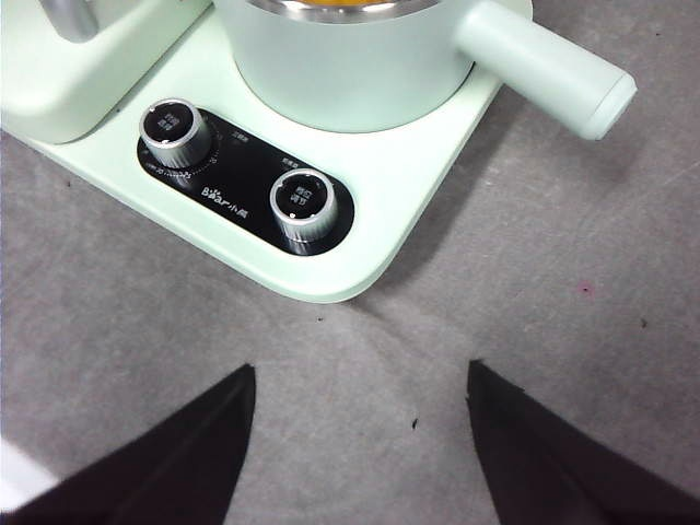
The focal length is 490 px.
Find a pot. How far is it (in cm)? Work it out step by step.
Position in the image: (356, 68)
Edges: (235, 60), (624, 71)
Size in pixels = √((624 - 235)² + (71 - 60)²) = 389 px
Actual size ≈ 20.0 cm
Depth = focal length × actual size / size in pixels = 490 × 20.0 / 389 = 25.2 cm
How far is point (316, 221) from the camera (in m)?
0.25
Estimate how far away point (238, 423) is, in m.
0.11
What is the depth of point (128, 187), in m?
0.28
